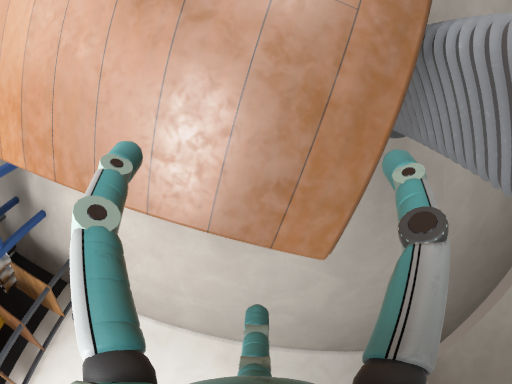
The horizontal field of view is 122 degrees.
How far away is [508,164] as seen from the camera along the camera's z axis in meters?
0.290

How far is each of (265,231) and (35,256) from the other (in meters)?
3.011

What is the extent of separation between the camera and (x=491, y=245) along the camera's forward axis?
157.2 cm

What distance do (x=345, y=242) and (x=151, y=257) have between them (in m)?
1.437

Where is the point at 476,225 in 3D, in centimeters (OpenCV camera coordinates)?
(194.5, 29.6, 146.5)

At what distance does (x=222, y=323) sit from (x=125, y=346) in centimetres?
235.2

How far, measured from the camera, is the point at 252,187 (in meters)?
0.445

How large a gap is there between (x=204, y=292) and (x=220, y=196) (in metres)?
1.637

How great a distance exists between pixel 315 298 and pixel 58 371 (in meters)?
2.445

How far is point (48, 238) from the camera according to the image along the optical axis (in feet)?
5.614

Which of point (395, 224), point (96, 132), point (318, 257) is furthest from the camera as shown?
point (395, 224)

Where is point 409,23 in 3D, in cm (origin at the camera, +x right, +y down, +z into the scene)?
(27.3, -30.0, 28.9)

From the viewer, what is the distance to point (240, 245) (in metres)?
1.581

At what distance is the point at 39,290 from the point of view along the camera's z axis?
139.2 cm

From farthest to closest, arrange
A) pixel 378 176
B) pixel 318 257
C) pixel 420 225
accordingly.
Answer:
pixel 378 176 → pixel 318 257 → pixel 420 225

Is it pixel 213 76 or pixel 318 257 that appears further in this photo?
pixel 318 257

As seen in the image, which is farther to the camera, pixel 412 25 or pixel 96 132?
pixel 96 132

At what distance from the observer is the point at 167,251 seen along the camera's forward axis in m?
1.642

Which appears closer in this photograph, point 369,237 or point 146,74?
point 146,74

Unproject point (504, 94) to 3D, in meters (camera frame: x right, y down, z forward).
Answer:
(0.443, -0.174, 0.234)

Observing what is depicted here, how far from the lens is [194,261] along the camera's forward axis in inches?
65.76

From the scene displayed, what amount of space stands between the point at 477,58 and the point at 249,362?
1.829 ft

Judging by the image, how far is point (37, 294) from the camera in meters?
1.438
